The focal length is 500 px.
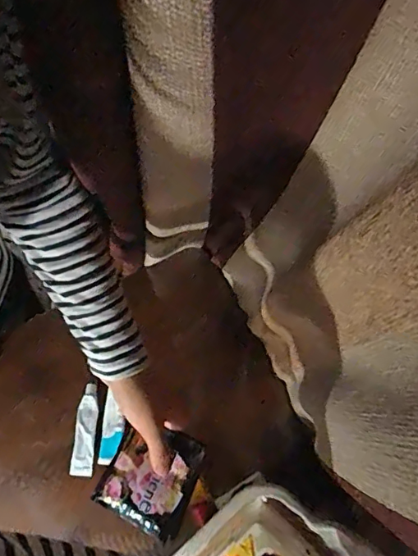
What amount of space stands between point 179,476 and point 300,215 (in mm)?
265

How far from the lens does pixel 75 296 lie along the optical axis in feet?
1.40

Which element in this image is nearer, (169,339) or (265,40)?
(265,40)

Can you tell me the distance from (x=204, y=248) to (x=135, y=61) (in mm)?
464

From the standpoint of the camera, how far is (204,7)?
0.17 meters

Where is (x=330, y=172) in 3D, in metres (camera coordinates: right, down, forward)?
(0.090, -0.078, 0.368)

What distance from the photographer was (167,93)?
0.22m

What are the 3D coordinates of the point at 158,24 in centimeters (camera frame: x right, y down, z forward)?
(-1.9, -9.3, 17.9)

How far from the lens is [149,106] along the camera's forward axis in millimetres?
239

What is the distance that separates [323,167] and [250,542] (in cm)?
33.0

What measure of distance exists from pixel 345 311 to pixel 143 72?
21.1 cm

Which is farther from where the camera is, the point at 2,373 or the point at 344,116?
the point at 2,373

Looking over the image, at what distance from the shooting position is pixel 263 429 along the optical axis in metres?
0.68

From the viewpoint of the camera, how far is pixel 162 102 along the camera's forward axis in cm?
23.0

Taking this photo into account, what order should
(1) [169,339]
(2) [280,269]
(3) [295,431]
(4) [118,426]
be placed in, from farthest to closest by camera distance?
(1) [169,339], (3) [295,431], (4) [118,426], (2) [280,269]

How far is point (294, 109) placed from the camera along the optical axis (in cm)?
34.0

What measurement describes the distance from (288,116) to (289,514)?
0.37 metres

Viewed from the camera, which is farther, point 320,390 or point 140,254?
point 140,254

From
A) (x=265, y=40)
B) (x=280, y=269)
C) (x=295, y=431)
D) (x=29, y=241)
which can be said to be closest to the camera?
(x=265, y=40)

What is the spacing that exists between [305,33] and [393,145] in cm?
8.7

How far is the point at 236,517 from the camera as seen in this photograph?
0.47 meters

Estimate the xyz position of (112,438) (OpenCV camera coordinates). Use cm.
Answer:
(-11.3, 18.7, 57.9)

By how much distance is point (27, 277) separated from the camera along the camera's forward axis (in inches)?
25.52
